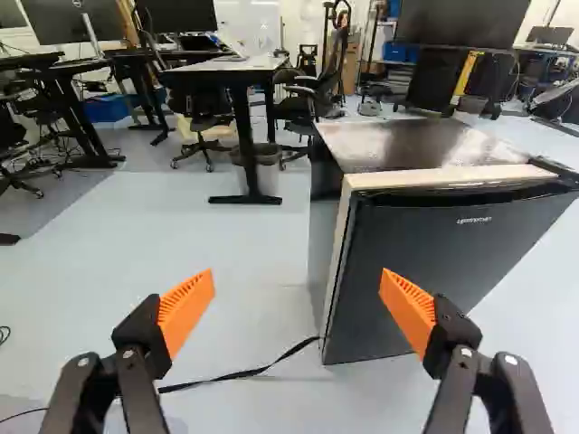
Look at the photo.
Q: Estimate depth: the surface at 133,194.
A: 1.645 m.
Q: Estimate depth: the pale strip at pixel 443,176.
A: 0.396 m.
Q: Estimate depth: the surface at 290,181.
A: 1.863 m.
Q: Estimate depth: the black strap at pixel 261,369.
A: 0.810 m.
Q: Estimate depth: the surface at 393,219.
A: 0.380 m.
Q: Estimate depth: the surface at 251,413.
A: 0.711 m.
